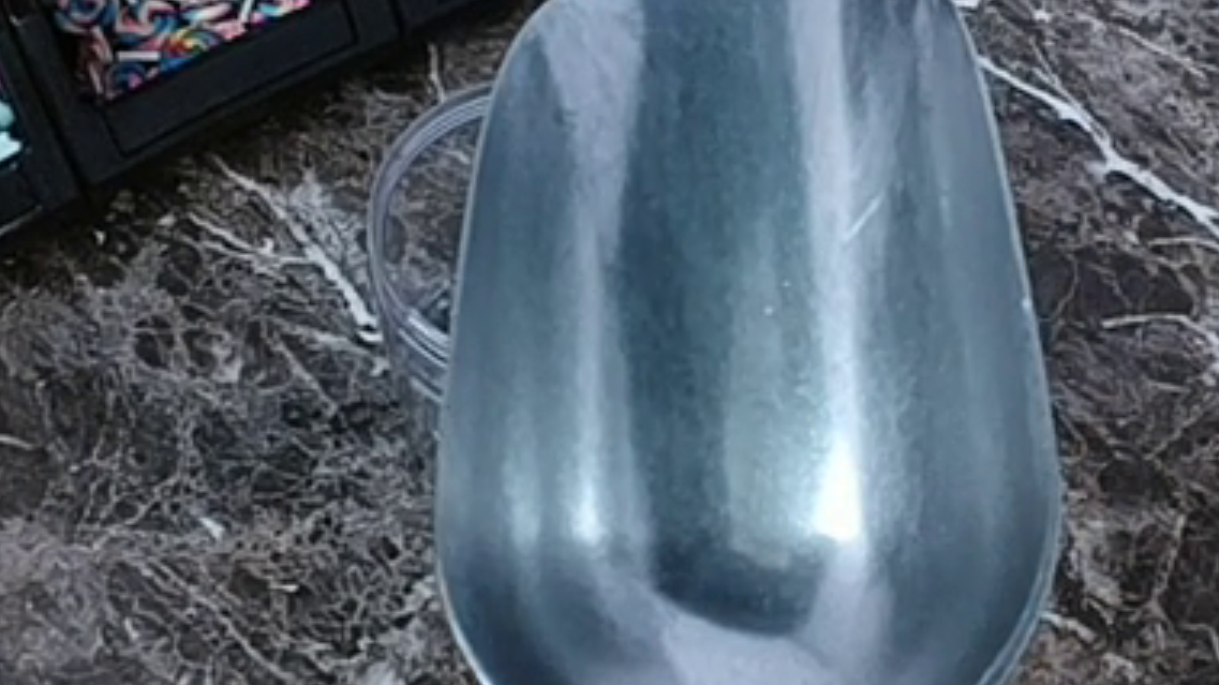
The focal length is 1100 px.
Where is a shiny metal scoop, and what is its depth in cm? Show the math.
Pixel: (747, 467)
Opposite edges: (440, 548), (1053, 453)
Apparent span = √((1053 - 440)² + (548 - 453)²) = 620 px
Actual span ≈ 6.0 cm
Depth = focal length × actual span / apparent span = 1100 × 6.0 / 620 = 10.6 cm
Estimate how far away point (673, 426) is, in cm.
11.6
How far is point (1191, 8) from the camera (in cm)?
50.1
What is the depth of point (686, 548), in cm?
11.2
